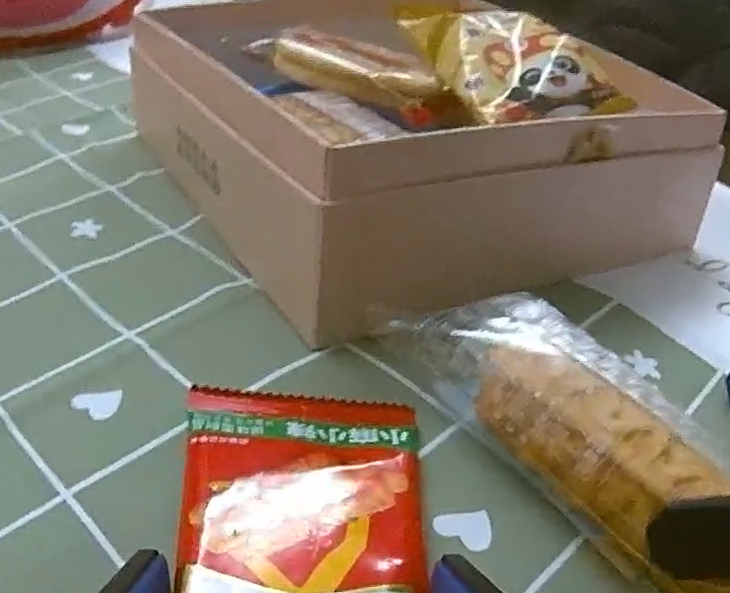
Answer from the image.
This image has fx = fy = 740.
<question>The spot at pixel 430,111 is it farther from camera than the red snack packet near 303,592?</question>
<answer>Yes</answer>
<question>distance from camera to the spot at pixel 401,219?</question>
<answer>Around 218 millimeters</answer>
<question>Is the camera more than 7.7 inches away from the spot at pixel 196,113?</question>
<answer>Yes</answer>
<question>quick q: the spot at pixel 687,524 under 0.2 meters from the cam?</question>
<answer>Yes</answer>
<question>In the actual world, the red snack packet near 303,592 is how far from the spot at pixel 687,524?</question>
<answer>Around 83 millimeters</answer>
